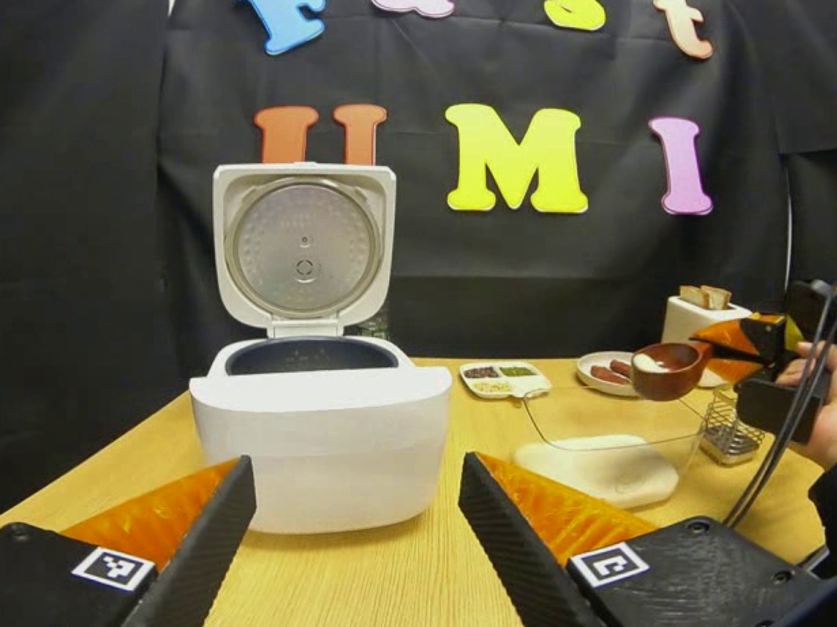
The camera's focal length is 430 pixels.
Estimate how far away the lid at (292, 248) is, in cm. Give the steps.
Physical size ≈ 22.1 cm
Opposite edges: (215, 248), (392, 248)
Apparent size = 392 - 215 = 177 px
Distance from the camera = focal length · physical size / apparent size = 430 · 22.1 / 177 = 53.7 cm
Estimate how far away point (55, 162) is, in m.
0.67
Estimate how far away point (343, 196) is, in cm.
51.3
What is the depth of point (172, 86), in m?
0.92
